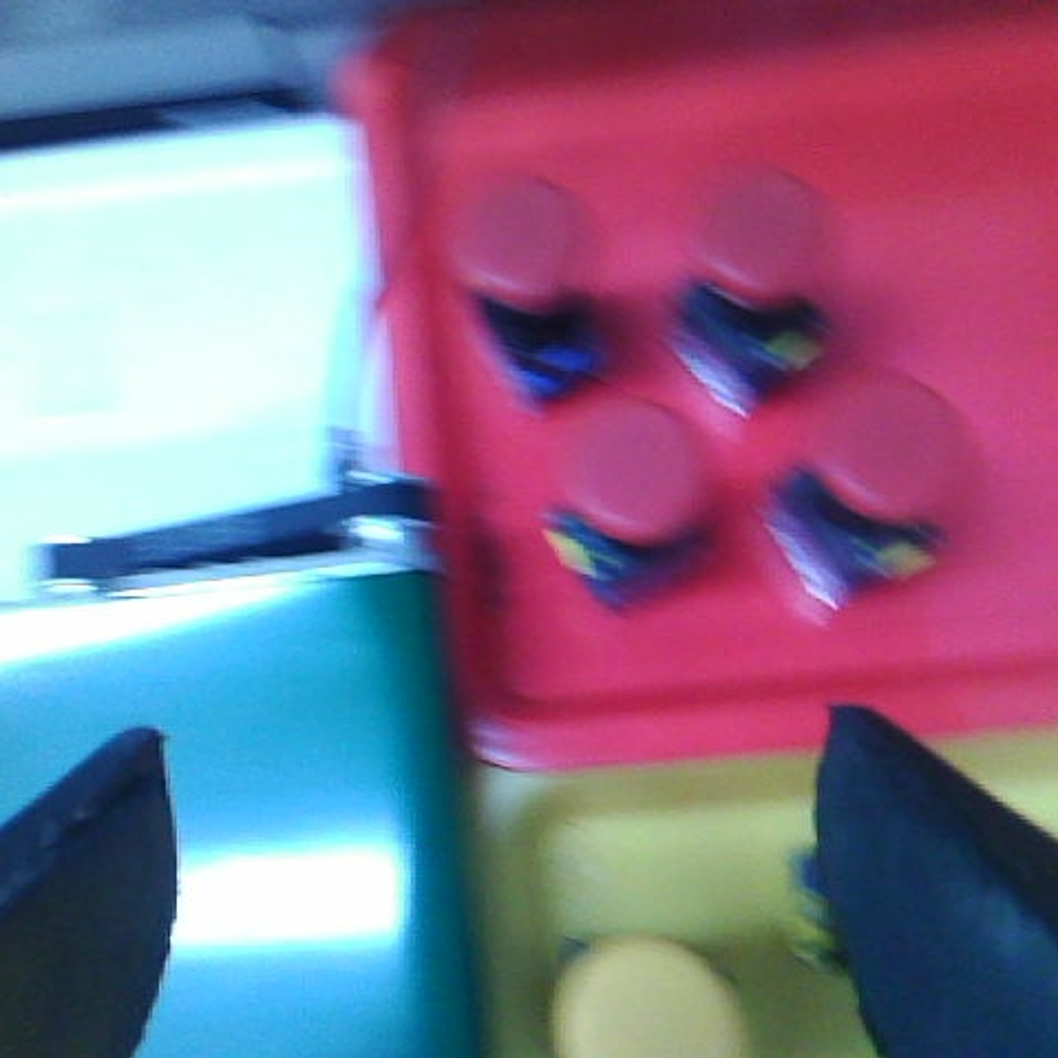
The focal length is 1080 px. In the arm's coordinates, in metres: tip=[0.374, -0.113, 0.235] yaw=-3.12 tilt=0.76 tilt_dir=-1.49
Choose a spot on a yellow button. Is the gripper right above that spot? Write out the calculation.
Yellow button: at (635, 999)
Spot straight below the gripper: (555, 907)
Gap right in the image ~ 0.018 m
Gap up in the image ~ -0.022 m
Image right, in the arm's axes = (cos(yaw), sin(yaw)) = (cos(-3.12), sin(-3.12)) = (-1.000, -0.022)
Image up, in the arm's axes = (-sin(yaw), cos(yaw)) = (0.022, -1.000)
Move = gap right * image right + gap up * image up = 0.018 * (-1.000, -0.022) + (-0.022) * (0.022, -1.000) = (-0.018, 0.022) m
Target = tip + move = (0.374, -0.113) + (-0.018, 0.022) = (0.356, -0.091) m
Distance to move = sqrt((-0.018)**2 + 0.022**2) = 0.028 m
Lined up (within 0.02 m)? 0.028 >= 0.02, so no
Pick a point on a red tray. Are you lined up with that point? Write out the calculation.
Red tray: at (1003, 153)
Spot straight below the gripper: (555, 907)
Gap right in the image ~ 0.164 m
Gap up in the image ~ 0.244 m
Image right, in the arm's axes = (cos(yaw), sin(yaw)) = (cos(-3.12), sin(-3.12)) = (-1.000, -0.022)
Image up, in the arm's axes = (-sin(yaw), cos(yaw)) = (0.022, -1.000)
Move = gap right * image right + gap up * image up = 0.164 * (-1.000, -0.022) + 0.244 * (0.022, -1.000) = (-0.159, -0.248) m
Target = tip + move = (0.374, -0.113) + (-0.159, -0.248) = (0.215, -0.361) m
Distance to move = sqrt((-0.159)**2 + (-0.248)**2) = 0.295 m
Lined up (within 0.02 m)? 0.295 >= 0.02, so no
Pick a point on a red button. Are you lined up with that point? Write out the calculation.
Red button: at (635, 473)
Spot straight below the gripper: (555, 907)
Gap right in the image ~ 0.025 m
Gap up in the image ~ 0.097 m
Image right, in the arm's axes = (cos(yaw), sin(yaw)) = (cos(-3.12), sin(-3.12)) = (-1.000, -0.022)
Image up, in the arm's axes = (-sin(yaw), cos(yaw)) = (0.022, -1.000)
Move = gap right * image right + gap up * image up = 0.025 * (-1.000, -0.022) + 0.097 * (0.022, -1.000) = (-0.023, -0.098) m
Target = tip + move = (0.374, -0.113) + (-0.023, -0.098) = (0.351, -0.211) m
Distance to move = sqrt((-0.023)**2 + (-0.098)**2) = 0.101 m
Lined up (within 0.02 m)? 0.101 >= 0.02, so no
